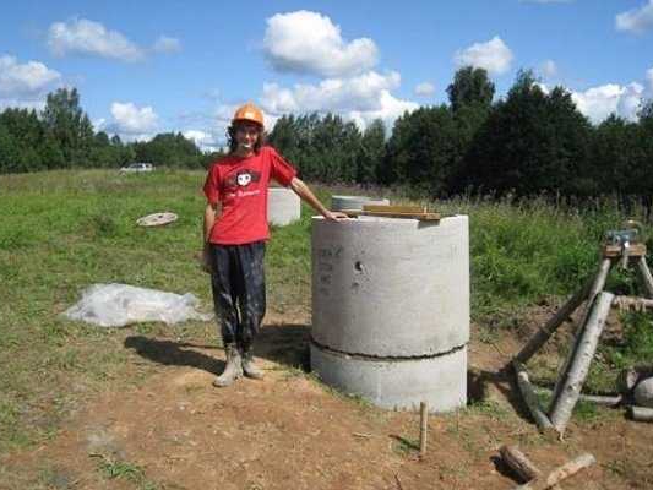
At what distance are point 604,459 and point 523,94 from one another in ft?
94.0

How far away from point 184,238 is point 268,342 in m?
5.21

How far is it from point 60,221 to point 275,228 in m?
3.59

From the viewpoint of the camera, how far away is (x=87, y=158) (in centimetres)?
6766

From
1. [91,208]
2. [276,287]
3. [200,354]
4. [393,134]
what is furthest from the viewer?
[393,134]

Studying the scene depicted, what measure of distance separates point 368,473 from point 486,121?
3046 cm

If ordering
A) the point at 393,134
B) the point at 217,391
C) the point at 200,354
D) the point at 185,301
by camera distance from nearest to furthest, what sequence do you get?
the point at 217,391 < the point at 200,354 < the point at 185,301 < the point at 393,134

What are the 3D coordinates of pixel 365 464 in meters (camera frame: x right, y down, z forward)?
(0.21, 1.19, 3.58)

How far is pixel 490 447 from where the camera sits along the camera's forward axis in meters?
4.06

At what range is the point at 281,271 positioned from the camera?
824 centimetres

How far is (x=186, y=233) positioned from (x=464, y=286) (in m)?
7.04

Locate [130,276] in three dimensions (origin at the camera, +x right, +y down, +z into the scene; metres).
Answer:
(-2.22, 0.35, 7.44)

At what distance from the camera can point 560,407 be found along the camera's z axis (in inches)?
172

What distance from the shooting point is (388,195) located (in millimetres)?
19168

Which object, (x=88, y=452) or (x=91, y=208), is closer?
(x=88, y=452)

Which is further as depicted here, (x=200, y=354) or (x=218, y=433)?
(x=200, y=354)

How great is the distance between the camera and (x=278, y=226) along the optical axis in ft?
39.6

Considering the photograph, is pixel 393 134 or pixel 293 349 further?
pixel 393 134

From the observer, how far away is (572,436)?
4379 mm

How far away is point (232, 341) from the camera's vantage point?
14.5 ft

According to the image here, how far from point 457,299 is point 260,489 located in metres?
1.90

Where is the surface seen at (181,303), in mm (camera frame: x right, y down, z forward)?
(-1352, 544, 6157)

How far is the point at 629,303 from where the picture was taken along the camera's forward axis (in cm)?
460
